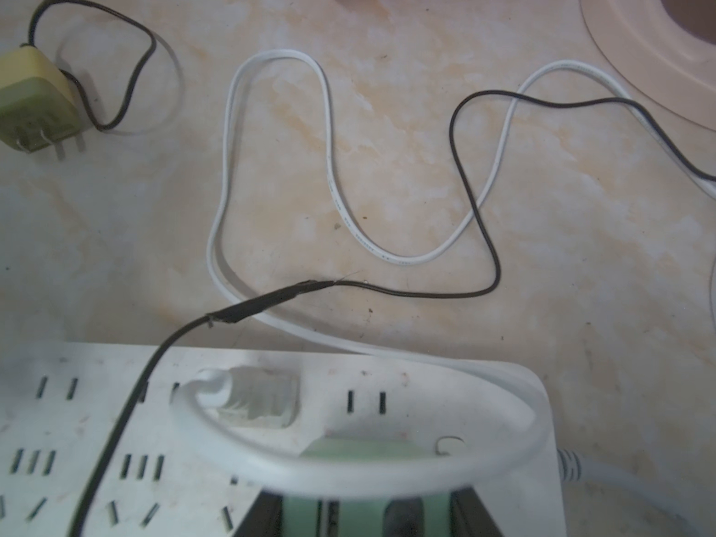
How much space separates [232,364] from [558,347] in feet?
0.490

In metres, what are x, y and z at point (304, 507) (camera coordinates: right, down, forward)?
(-0.012, 0.050, 0.068)

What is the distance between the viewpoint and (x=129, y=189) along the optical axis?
0.185m

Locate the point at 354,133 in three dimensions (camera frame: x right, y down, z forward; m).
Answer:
(-0.002, -0.077, 0.190)

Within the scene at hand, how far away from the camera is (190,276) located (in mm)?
166

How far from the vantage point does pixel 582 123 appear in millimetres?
186

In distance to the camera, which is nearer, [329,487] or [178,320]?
[329,487]

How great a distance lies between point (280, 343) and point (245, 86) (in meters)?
0.159

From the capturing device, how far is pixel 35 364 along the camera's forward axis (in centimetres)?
13.1

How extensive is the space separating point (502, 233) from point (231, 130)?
172 mm

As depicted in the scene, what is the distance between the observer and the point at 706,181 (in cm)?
16.9

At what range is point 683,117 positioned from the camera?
18.3 centimetres

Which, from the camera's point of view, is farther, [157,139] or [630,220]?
[157,139]

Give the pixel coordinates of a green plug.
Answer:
[361,452]

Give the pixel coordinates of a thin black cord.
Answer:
(472, 196)

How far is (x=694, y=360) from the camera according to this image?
0.140 m

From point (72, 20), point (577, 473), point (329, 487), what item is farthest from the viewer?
point (72, 20)

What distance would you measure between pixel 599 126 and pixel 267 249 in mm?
208

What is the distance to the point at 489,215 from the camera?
16.9 centimetres
